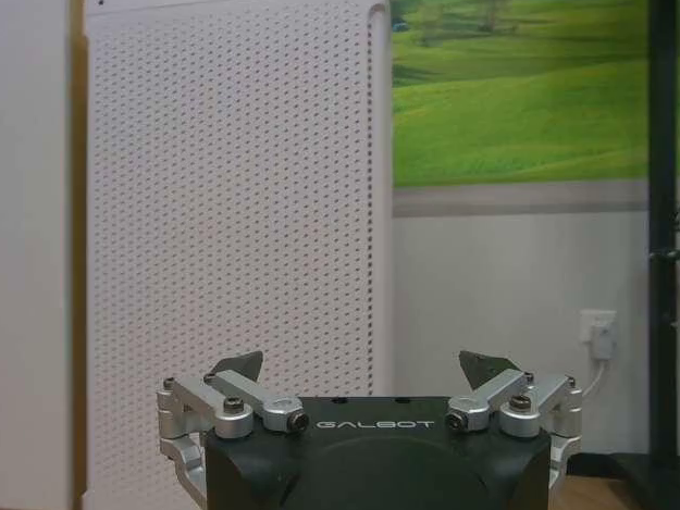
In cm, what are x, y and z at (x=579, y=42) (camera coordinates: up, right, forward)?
(55.0, 62.0, 111.1)

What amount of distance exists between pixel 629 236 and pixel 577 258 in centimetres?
13.6

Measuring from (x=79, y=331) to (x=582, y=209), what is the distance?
1198mm

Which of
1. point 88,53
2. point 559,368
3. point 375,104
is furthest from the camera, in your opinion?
point 559,368

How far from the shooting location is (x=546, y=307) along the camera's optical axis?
1120 millimetres

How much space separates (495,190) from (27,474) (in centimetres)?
122.9

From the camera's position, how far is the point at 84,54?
85.5cm

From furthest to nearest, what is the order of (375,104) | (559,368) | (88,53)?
(559,368) > (88,53) > (375,104)

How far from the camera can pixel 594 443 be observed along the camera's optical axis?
1.094 metres

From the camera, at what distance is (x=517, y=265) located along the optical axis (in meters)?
1.135

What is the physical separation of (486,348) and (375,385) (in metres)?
0.568

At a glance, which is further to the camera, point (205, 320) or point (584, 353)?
point (584, 353)

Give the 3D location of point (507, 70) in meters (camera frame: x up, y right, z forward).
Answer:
(0.492, 0.445, 1.143)

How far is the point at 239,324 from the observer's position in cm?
71.8

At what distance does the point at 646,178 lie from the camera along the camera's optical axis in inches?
42.55

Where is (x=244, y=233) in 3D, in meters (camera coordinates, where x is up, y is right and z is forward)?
(0.036, -0.161, 0.720)

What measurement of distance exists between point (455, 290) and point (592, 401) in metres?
0.443

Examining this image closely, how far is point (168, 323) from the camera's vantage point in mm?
741

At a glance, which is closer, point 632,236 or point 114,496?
point 114,496

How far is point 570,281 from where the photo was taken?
111.1 centimetres

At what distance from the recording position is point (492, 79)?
1150 millimetres

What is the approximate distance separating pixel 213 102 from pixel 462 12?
0.804 meters

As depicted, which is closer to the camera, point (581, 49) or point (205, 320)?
point (205, 320)
